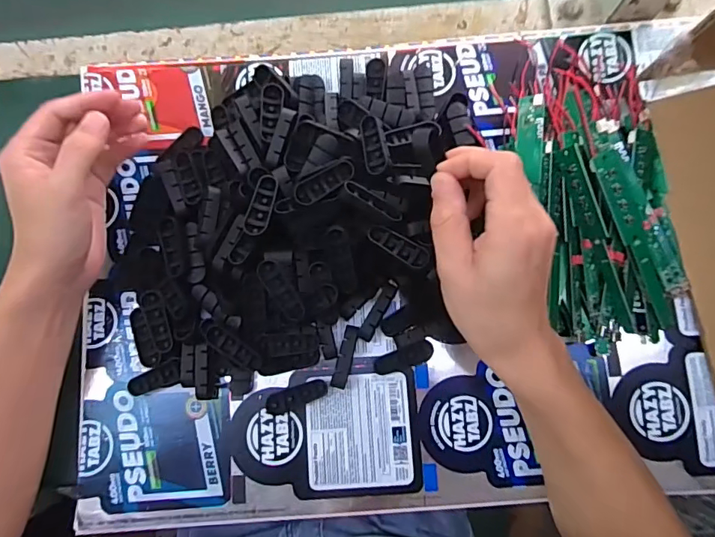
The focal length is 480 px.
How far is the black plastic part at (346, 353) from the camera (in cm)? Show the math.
Edge pixels: (354, 326), (337, 388)
Actual size: about 4.9 cm
Apparent size = sqrt((354 - 337)^2 + (388 - 326)^2) = 64 px
Depth = focal length * actual size / apparent size = 480 * 4.9 / 64 = 36.8 cm
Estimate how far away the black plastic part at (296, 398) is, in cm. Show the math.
Edge pixels: (266, 409), (326, 383)
Actual size: about 5.1 cm
Apparent size = sqrt((326 - 266)^2 + (409 - 383)^2) = 65 px
Depth = focal length * actual size / apparent size = 480 * 5.1 / 65 = 37.7 cm
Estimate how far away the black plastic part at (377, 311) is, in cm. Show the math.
Edge pixels: (393, 282), (361, 339)
Actual size: about 5.0 cm
Apparent size = sqrt((393 - 361)^2 + (339 - 282)^2) = 65 px
Depth = focal length * actual size / apparent size = 480 * 5.0 / 65 = 36.9 cm
